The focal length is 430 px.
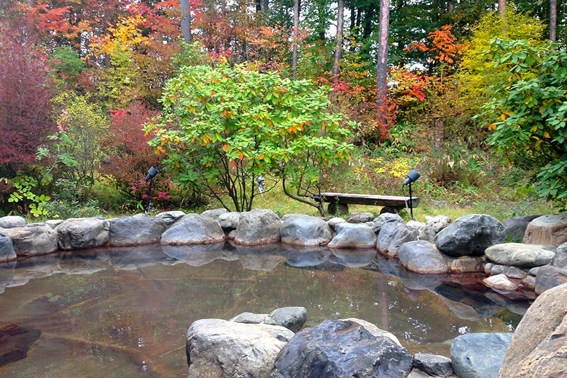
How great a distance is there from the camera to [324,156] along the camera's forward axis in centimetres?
738

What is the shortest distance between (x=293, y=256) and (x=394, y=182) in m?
4.43

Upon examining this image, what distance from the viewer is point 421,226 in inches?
264

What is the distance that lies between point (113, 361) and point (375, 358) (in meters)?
2.03

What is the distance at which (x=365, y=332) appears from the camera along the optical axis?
2.71 m

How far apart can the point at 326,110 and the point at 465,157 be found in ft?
13.2

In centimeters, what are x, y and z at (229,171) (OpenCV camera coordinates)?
(-101, -32, 795)

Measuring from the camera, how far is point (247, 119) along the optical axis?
711 cm

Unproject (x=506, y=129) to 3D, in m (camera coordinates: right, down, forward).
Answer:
(2.97, -0.79, 5.71)

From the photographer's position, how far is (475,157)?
10820 millimetres

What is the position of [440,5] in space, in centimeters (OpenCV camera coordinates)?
(635, -744, 1744)

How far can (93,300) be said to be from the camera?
4.58m

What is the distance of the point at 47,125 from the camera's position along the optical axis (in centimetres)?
802

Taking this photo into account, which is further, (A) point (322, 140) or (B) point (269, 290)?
(A) point (322, 140)

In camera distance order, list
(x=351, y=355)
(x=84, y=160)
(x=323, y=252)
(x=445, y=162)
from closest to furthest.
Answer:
(x=351, y=355) → (x=323, y=252) → (x=84, y=160) → (x=445, y=162)

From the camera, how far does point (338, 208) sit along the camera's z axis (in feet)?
28.0

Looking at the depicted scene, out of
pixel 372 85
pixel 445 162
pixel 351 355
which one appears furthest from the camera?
pixel 372 85

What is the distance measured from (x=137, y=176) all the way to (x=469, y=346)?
673cm

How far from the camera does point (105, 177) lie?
845 centimetres

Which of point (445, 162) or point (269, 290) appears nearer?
point (269, 290)

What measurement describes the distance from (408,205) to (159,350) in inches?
205

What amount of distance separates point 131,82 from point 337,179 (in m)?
8.25

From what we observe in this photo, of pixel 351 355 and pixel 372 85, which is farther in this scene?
pixel 372 85
